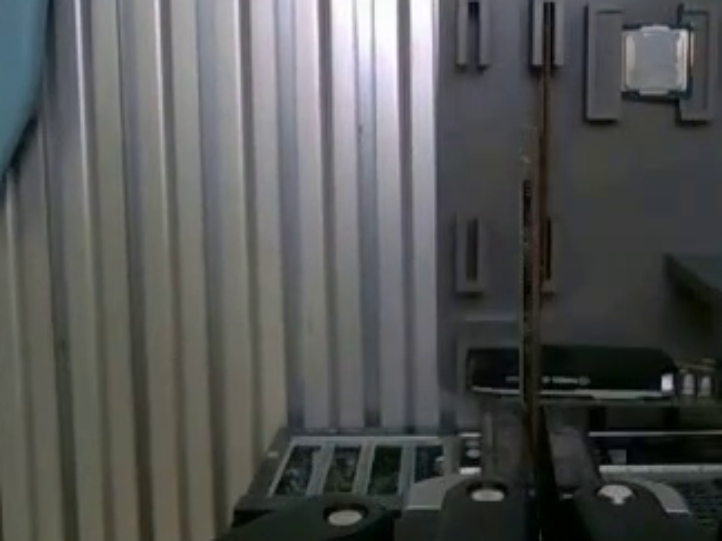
Q: Give the depth of the small square processor chip at (x=654, y=63) relative to the camera. Answer in centimetres. Just the number.
A: 41.3
Q: Judge whether the point at (x=609, y=116) lies more than 30cm away from the camera. Return a boolean.
A: True
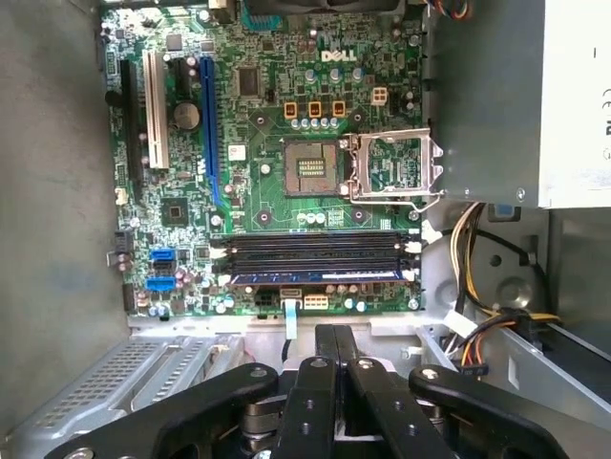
Q: Give the depth of the ram at (x=315, y=277) relative to the camera. Answer in centimetres. Just the number.
A: 28.6
Q: Judge whether the green motherboard at (x=259, y=115) lies more than 56cm away from the camera. Return a boolean.
A: False
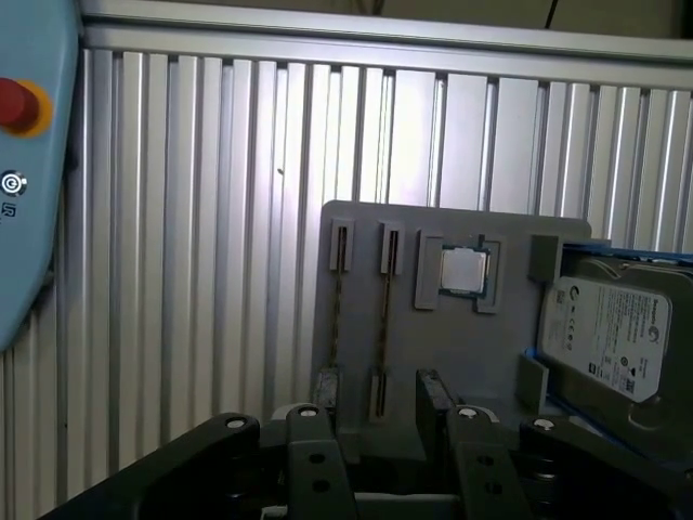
Q: Give the depth of the ram at (x=381, y=326) relative to the camera. Answer in centimetres. Just the number.
A: 32.5
Q: Judge whether the gray holder at (x=520, y=232) lies more than 20cm away from the camera. Return a boolean.
A: True
